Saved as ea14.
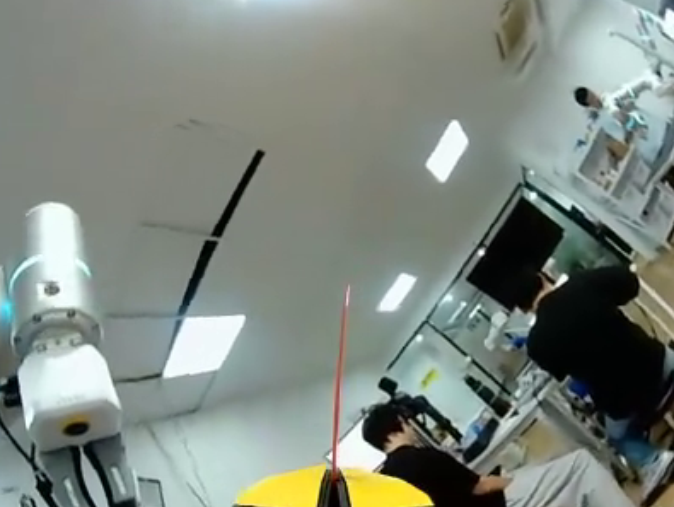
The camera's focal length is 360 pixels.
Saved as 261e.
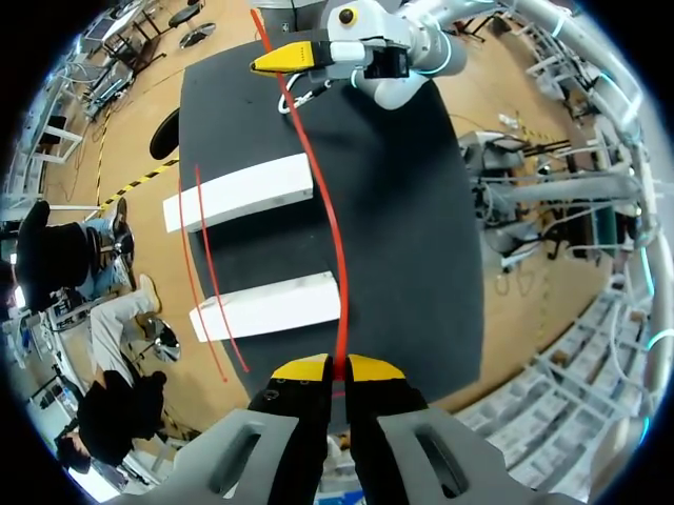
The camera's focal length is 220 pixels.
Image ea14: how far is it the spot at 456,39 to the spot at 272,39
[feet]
5.9
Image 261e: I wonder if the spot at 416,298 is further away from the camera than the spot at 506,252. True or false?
False
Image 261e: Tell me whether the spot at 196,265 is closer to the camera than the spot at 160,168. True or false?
True
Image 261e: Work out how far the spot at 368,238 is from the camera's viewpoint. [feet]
1.5
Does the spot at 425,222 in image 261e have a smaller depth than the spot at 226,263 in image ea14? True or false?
True
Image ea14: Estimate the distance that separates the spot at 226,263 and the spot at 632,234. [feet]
14.9
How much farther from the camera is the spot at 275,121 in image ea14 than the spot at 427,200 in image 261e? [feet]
4.8
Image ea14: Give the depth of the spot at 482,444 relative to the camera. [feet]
5.3
